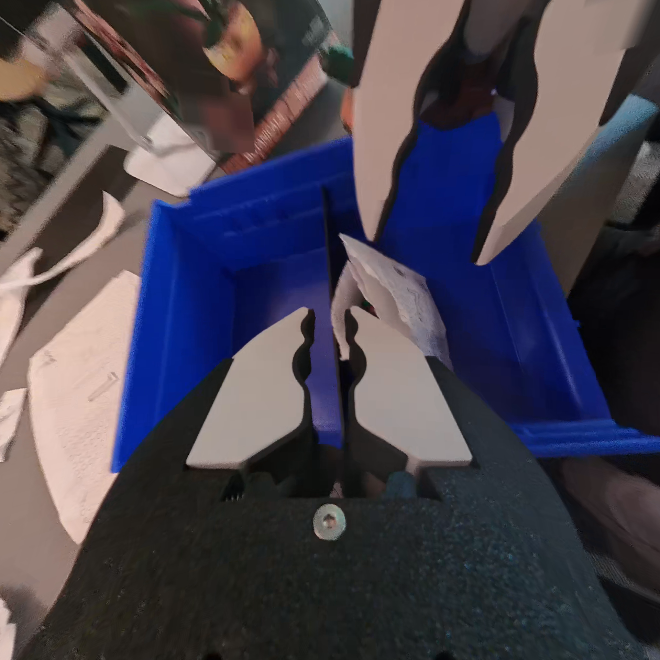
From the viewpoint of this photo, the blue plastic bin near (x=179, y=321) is 23.6 cm away.
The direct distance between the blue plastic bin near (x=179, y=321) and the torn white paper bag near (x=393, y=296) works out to 18.0 cm.
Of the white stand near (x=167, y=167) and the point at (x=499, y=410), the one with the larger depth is the white stand near (x=167, y=167).
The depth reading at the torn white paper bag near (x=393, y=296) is 17.3 cm.
